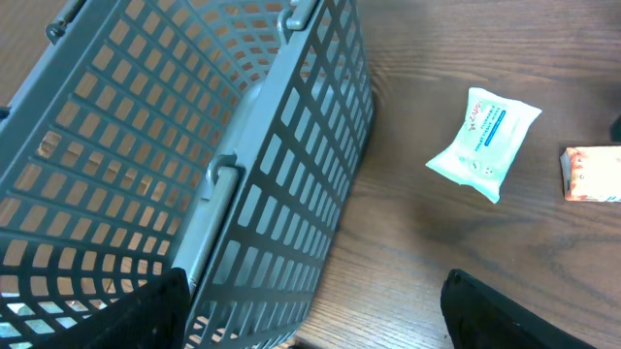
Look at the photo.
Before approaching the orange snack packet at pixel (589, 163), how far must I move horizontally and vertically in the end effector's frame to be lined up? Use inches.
right 11.1, down 2.2

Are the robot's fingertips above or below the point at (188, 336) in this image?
above

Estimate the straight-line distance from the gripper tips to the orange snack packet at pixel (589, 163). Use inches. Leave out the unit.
14.2

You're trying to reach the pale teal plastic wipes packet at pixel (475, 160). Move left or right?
right

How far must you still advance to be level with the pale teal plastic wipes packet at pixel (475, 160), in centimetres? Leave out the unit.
26.4

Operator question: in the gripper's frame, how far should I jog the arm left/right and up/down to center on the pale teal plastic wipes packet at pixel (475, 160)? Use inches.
right 7.5, down 2.9

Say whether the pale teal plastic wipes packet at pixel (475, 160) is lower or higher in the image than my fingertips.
higher

